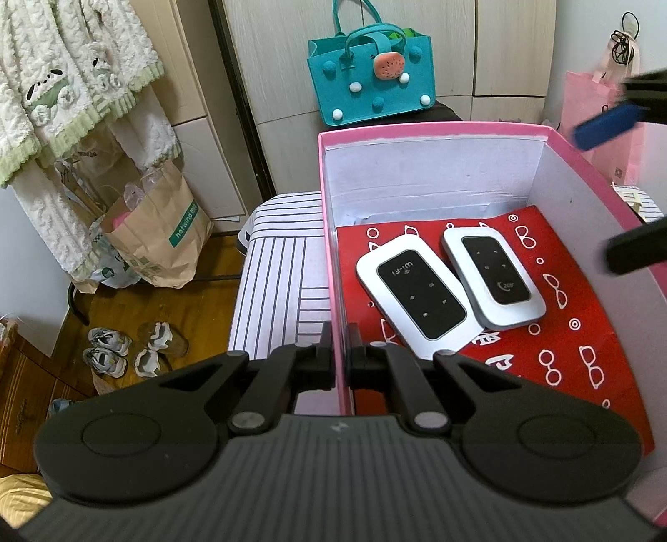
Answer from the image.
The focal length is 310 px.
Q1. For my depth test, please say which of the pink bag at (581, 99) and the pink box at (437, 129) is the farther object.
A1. The pink bag

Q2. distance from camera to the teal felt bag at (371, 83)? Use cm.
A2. Approximately 63.9cm

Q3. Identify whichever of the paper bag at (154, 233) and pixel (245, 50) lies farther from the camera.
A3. The paper bag at (154, 233)

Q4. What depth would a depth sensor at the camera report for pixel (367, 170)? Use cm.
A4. Approximately 23.6cm

